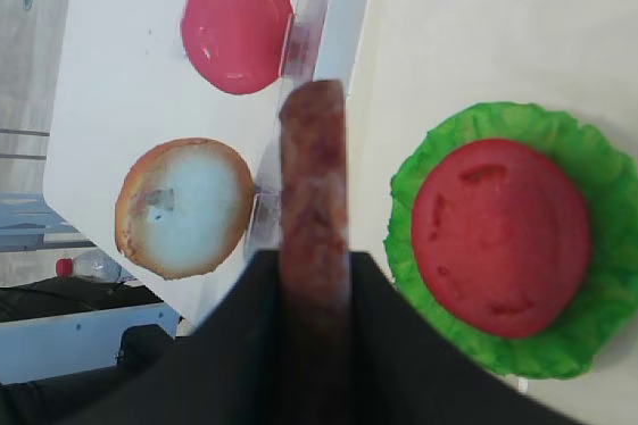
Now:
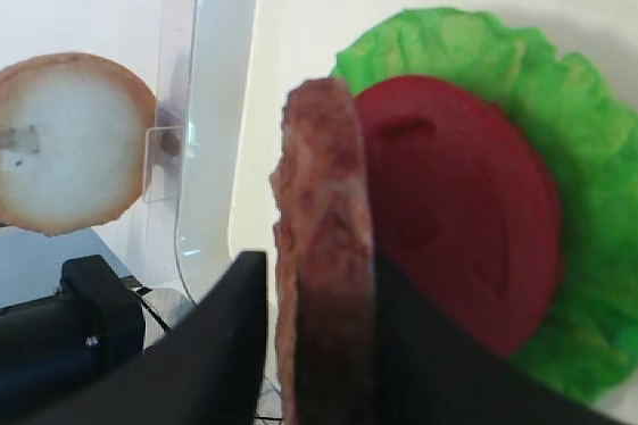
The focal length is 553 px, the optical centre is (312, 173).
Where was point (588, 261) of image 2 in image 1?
[606, 243]
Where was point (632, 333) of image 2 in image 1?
[637, 280]
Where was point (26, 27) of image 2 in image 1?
[104, 129]
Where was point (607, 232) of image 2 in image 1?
[616, 223]
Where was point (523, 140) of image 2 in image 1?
[562, 173]
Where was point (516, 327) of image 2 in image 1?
[567, 286]
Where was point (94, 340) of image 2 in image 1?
hidden
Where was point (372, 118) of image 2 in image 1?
[459, 168]
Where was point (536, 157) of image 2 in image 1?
[570, 182]
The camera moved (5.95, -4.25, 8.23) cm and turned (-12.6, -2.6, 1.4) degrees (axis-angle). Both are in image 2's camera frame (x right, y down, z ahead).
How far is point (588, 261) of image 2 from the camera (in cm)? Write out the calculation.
Same point in image 1: (606, 243)
Lens distortion: small
Without the rotation = (606, 243) rotated by (12.6, 2.6, -1.4) degrees = (639, 113)
Shift in y = 113 - 261 = -148 px
Pixels from centre = 113 - 173 = -60 px
Depth = (focal length * move down - pixels from centre * move ahead) / shift = (553 * (-4.25) - (-60) * 8.23) / (-148) = (-2350.25 - (-493.8)) / (-148) = -1856.45 / (-148) = 12.5 cm
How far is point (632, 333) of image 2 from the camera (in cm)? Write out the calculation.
Same point in image 1: (637, 280)
Lens distortion: small
Without the rotation = (637, 280) rotated by (12.6, 2.6, -1.4) degrees = (667, 150)
Shift in y = 150 - 333 = -183 px
Pixels from centre = 150 - 173 = -23 px
Depth = (focal length * move down - pixels from centre * move ahead) / shift = (553 * (-4.25) - (-23) * 8.23) / (-183) = (-2350.25 - (-189.29)) / (-183) = -2160.96 / (-183) = 11.8 cm
